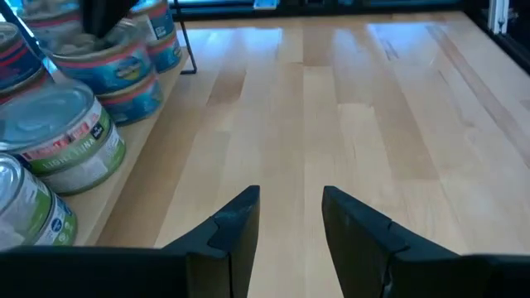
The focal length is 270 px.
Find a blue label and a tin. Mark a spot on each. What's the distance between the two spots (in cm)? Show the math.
Blue label: at (111, 77), depth ≈ 25.4 cm
Tin: at (131, 103), depth ≈ 27.9 cm
Offset across the image ≈ 2.2 cm
Depth offset = 27.9 - 25.4 = 2.5 cm
Distance = √(offset across the image² + depth offset²) = √(2.2² + 2.5²) = 3.3 cm
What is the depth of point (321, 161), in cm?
30.1
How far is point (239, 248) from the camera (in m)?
0.064
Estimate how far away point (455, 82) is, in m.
0.378
